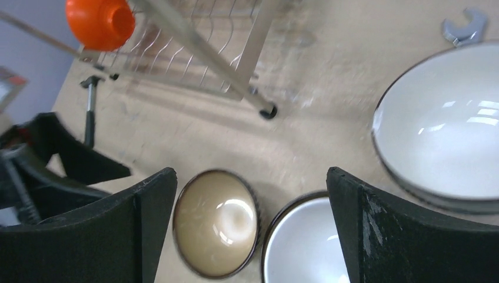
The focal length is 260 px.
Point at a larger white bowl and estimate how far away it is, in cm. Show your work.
Pixel: (447, 124)
Opposite edges: (435, 55), (435, 206)
Apparent size = 206 - 55 = 151 px
Real size ≈ 11.1 cm
Depth = focal length * real size / apparent size = 260 * 11.1 / 151 = 19.1 cm
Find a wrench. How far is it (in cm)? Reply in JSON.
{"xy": [477, 26], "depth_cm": 24.5}
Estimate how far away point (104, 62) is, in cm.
56.5
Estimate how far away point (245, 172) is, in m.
0.332
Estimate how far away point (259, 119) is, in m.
0.340
